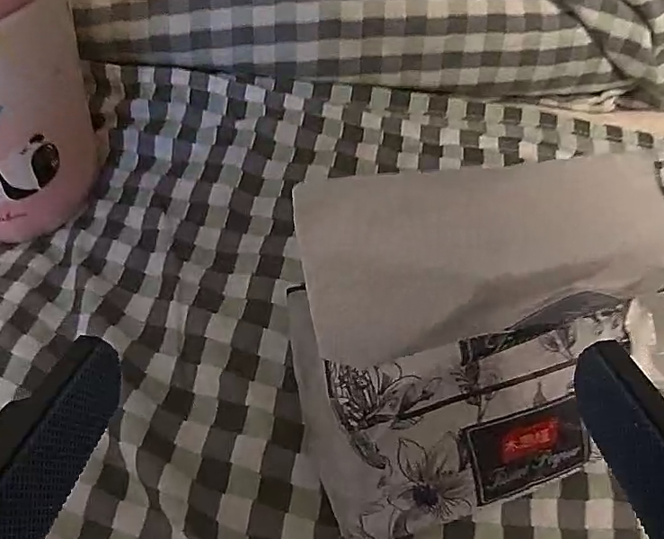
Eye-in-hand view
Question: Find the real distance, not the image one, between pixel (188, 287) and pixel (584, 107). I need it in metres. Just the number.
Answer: 0.222

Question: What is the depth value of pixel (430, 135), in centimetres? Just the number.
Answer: 24.4

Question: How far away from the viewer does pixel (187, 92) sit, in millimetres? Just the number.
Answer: 242

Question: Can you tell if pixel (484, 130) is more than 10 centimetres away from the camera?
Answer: yes

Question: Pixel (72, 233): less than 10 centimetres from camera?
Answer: no

